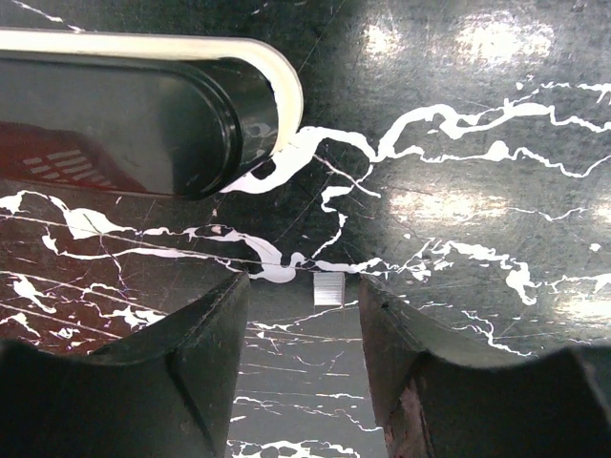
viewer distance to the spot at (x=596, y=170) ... 5.2in
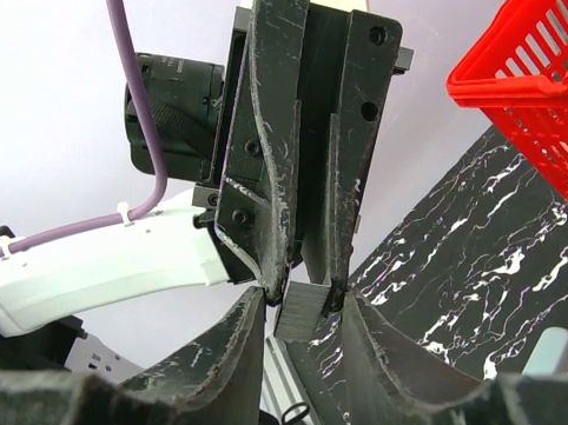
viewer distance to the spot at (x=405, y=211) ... 30.6in
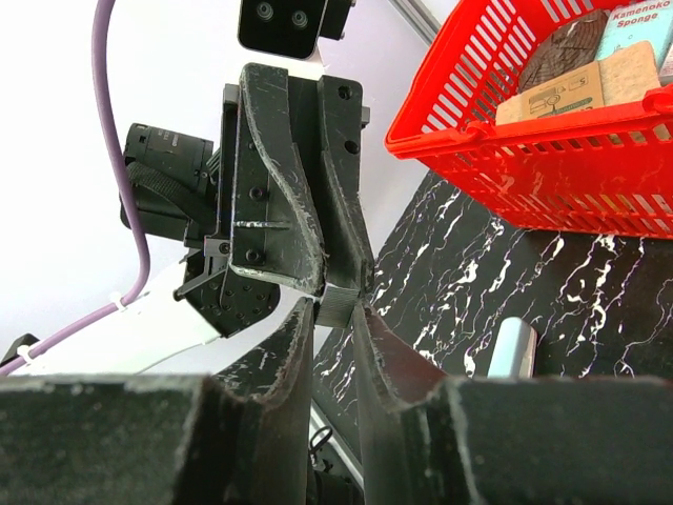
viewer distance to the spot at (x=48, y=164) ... 23.3in
